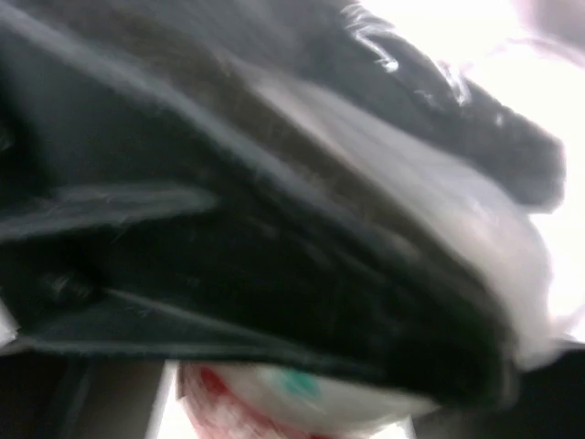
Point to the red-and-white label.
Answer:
[275,402]

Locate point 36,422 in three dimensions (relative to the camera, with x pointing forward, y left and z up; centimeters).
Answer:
(4.7, 3.4, -2.6)

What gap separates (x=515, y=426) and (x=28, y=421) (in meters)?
0.058

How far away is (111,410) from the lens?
61mm

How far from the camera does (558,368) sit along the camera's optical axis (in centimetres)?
3.2

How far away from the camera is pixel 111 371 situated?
60 mm

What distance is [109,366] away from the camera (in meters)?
0.060

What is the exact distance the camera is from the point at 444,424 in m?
0.056

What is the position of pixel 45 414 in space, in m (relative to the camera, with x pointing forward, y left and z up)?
(0.048, 0.034, -0.026)

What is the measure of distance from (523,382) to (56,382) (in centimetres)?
5.7

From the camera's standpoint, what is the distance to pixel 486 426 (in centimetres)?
4.3

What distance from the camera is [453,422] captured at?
0.053 metres

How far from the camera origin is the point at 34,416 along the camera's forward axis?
4.7cm
